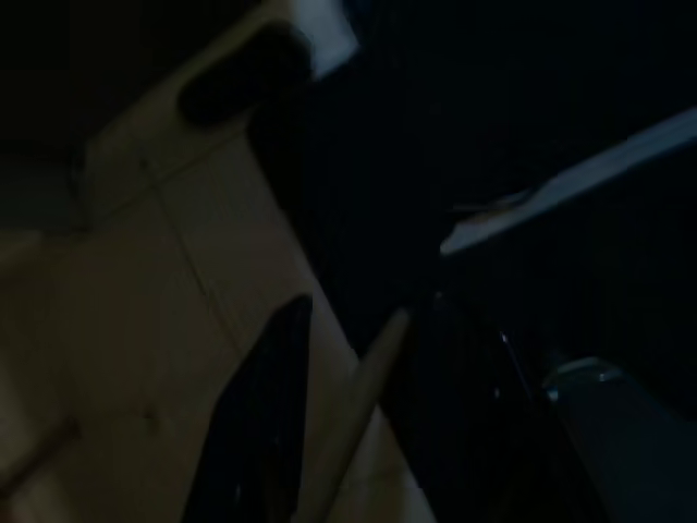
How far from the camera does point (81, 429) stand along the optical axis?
35.06 inches

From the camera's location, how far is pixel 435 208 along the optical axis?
60.8 centimetres

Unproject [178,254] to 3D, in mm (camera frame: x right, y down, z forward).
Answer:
(-304, -10, 772)

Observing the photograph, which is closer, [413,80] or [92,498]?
[413,80]

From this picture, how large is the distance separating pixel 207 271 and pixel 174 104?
10.96 inches

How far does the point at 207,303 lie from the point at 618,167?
0.65 m

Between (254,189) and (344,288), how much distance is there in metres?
0.21

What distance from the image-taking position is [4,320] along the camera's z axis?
91.6 centimetres

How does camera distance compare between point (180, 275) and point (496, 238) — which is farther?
point (180, 275)

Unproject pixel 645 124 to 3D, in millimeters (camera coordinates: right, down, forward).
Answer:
(346, -160, 518)

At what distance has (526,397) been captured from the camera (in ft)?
0.24

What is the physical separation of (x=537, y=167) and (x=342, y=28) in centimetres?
32.7

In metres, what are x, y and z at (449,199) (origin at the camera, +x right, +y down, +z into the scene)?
(0.132, -0.082, 0.601)

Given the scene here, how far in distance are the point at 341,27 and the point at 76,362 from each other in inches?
31.28

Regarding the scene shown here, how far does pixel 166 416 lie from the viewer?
83.3 cm

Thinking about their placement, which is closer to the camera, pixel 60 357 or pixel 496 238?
pixel 496 238

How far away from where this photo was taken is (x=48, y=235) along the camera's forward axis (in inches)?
30.79

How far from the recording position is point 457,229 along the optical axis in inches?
23.71

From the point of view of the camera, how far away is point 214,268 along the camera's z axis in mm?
747

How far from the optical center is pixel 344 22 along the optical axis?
613 mm

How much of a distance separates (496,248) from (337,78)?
0.32 metres
